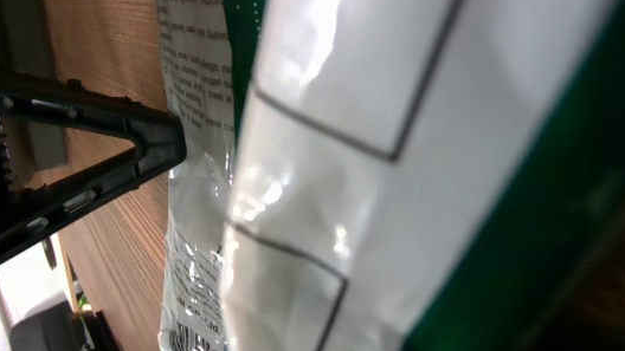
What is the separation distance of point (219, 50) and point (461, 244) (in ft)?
0.259

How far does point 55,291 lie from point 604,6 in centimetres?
298.3

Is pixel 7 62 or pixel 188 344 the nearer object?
pixel 188 344

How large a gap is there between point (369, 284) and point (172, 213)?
0.315 feet

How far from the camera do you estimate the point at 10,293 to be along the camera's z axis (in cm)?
221.7

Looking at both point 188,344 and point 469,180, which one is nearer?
point 469,180

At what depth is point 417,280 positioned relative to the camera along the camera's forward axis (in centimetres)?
7.2

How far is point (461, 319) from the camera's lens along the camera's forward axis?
0.070 m

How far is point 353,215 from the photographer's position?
8.0 cm

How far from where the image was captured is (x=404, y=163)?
6.9 centimetres

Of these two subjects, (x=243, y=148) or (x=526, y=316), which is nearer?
(x=526, y=316)

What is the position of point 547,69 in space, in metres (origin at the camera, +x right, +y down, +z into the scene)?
(0.031, -0.014, 0.052)

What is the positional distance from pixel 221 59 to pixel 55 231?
74mm

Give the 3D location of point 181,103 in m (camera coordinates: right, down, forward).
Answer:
(-0.044, -0.024, 0.128)

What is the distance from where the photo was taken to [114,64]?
0.185 m

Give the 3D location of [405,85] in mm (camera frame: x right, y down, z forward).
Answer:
(16, -15, 66)

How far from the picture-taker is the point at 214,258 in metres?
0.132

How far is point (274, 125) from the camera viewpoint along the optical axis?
0.299ft

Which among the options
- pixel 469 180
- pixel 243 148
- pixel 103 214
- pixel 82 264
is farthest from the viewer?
pixel 82 264

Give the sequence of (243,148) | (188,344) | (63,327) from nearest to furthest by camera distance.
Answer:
1. (243,148)
2. (188,344)
3. (63,327)

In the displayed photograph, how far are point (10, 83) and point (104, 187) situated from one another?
0.039 meters

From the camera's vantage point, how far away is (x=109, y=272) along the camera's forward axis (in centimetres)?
32.5

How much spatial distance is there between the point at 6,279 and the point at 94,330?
95.67 inches
